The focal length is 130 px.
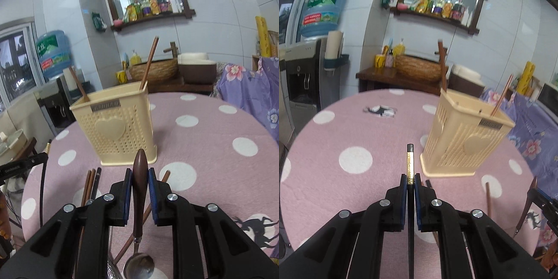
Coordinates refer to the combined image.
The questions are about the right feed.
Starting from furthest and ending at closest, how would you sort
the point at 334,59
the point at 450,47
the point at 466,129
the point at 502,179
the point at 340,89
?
1. the point at 450,47
2. the point at 340,89
3. the point at 334,59
4. the point at 502,179
5. the point at 466,129

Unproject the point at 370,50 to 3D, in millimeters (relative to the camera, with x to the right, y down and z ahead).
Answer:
(-342, -658, 760)

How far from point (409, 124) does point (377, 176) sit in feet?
0.639

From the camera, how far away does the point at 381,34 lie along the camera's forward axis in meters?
0.812

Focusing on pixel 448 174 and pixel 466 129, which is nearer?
pixel 466 129

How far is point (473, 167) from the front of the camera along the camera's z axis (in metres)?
0.269

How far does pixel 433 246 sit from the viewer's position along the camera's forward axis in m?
0.151

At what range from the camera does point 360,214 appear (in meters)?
0.063

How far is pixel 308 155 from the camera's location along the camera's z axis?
20.6 cm

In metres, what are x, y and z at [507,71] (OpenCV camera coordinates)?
(0.923, -0.700, 0.977)

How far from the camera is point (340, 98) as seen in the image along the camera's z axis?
0.870m

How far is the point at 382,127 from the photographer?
340mm

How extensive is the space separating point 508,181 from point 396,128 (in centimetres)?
35.7

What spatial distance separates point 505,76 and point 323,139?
1504mm

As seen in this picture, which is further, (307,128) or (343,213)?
(307,128)

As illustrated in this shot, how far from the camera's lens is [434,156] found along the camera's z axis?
0.226 m

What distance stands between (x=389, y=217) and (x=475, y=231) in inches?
1.91
